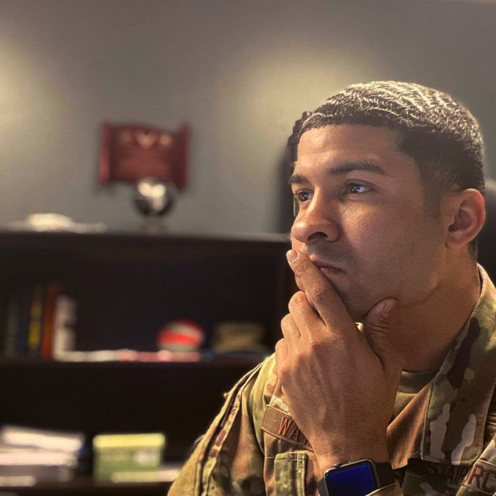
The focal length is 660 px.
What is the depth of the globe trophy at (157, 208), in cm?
168.8
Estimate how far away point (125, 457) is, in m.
1.29
